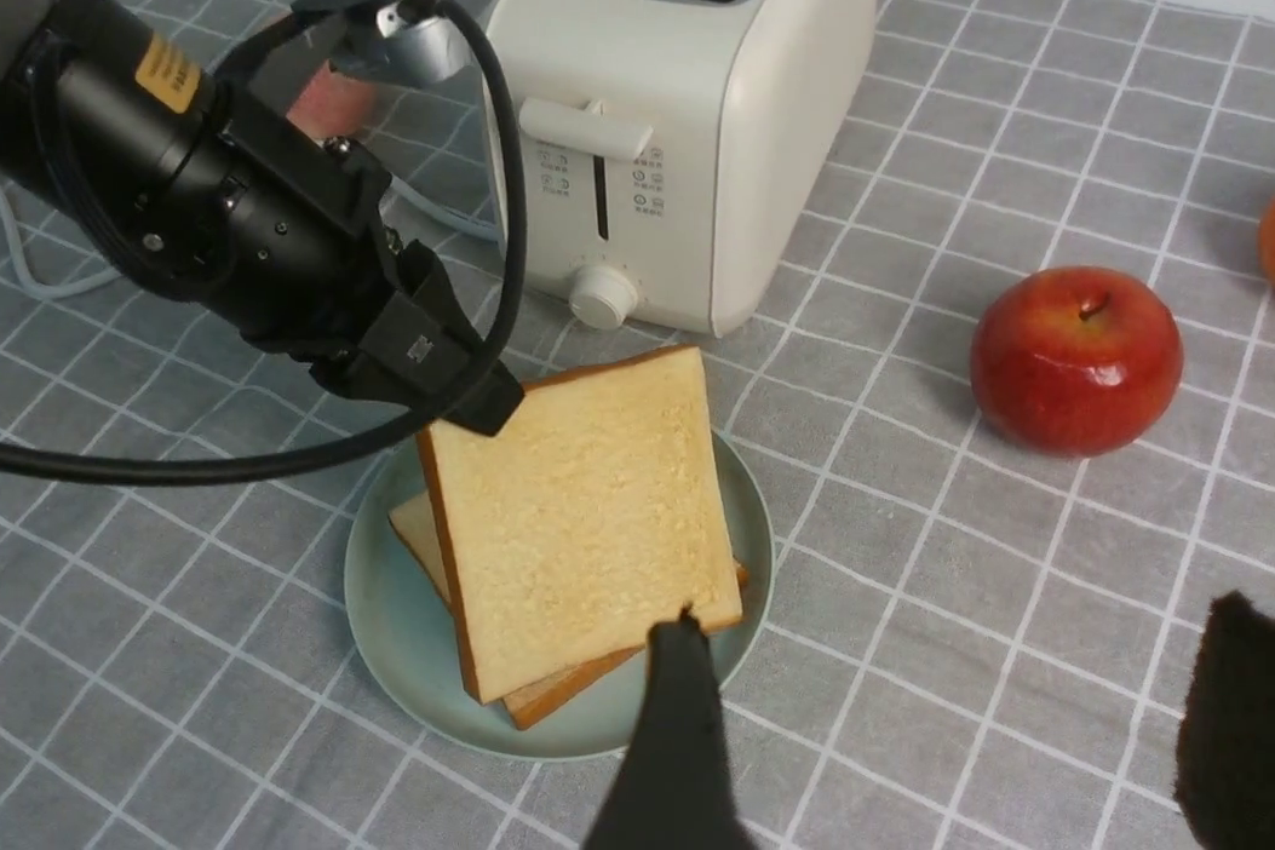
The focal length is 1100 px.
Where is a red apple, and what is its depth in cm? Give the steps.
Location: (1078, 345)
Endpoints: (1077, 266), (1077, 455)
Apparent span = 455 - 266 = 189 px
True span: about 7.8 cm
Distance = focal length * true span / apparent span = 1100 * 7.8 / 189 = 45.4 cm
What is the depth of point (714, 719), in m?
0.092
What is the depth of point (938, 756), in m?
0.421
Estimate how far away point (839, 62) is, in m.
0.528
